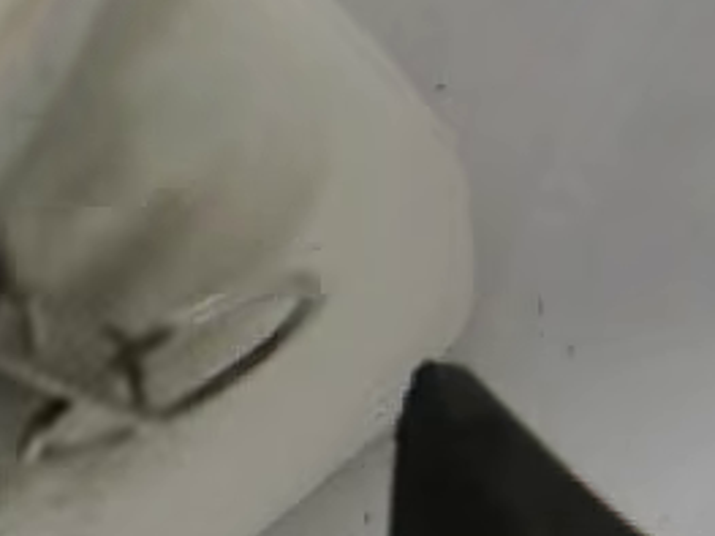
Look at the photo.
What's the distance from my viewpoint to point 466,142, in inches? Tell me briefly. Answer: Point 466,142 has a depth from the camera of 6.8 inches.
What's the distance from my viewpoint to point 594,102, in inches? Tell me briefly. Answer: Point 594,102 has a depth from the camera of 6.8 inches.
What's the distance from my viewpoint to point 381,453, in inches? Tell me briefly. Answer: Point 381,453 has a depth from the camera of 6.8 inches.
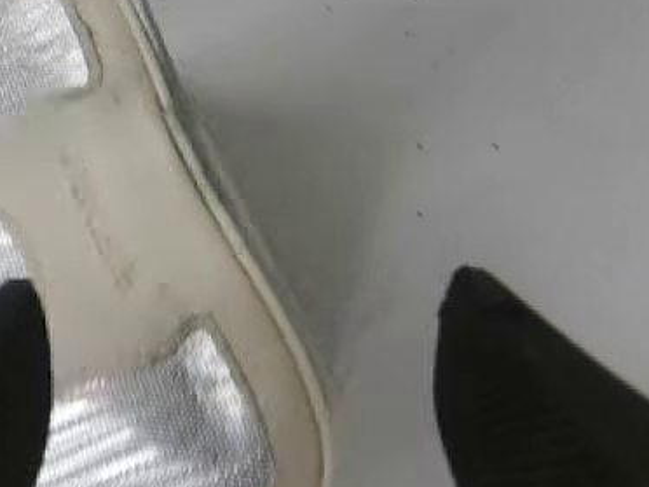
What's the distance from my viewpoint to point 49,363, in inches? Tell me briefly. Answer: Point 49,363 has a depth from the camera of 4.7 inches.
What's the distance from my viewpoint to point 292,154, in inches? Tell me briefly. Answer: Point 292,154 has a depth from the camera of 13.4 inches.
What's the distance from my viewpoint to point 232,7, in inches? Tell me briefly. Answer: Point 232,7 has a depth from the camera of 13.8 inches.
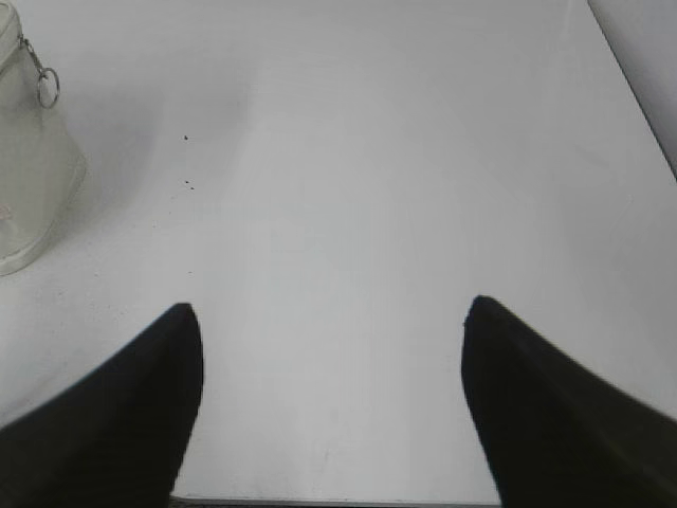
What's the distance from my viewpoint to point 211,121, in inches? Tell me briefly. Answer: Point 211,121 has a depth from the camera of 19.2 inches.
What's the distance from my viewpoint to point 402,86, in inches? Tell me briefly. Answer: Point 402,86 has a depth from the camera of 20.2 inches.
What's the distance from my viewpoint to point 79,150, in inches? Tell me briefly. Answer: Point 79,150 has a depth from the camera of 17.3 inches.
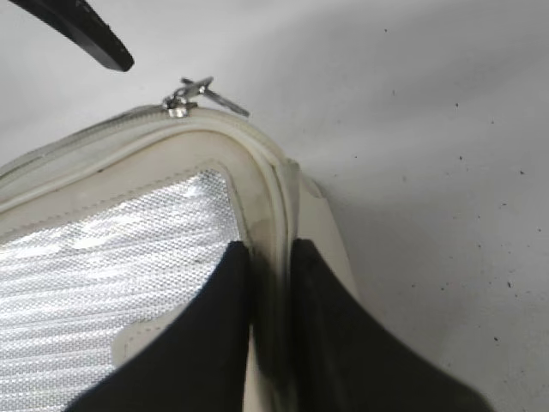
What's the distance from my viewpoint to point 470,70, in inches? Tell me briefly. Answer: Point 470,70 has a depth from the camera of 8.3 inches.
What's the distance from my viewpoint to point 322,141, in inches? Tell me briefly. Answer: Point 322,141 has a depth from the camera of 8.9 inches.
What's the distance from my viewpoint to point 226,324, in inches? Tell me briefly. Answer: Point 226,324 has a depth from the camera of 3.1 inches.
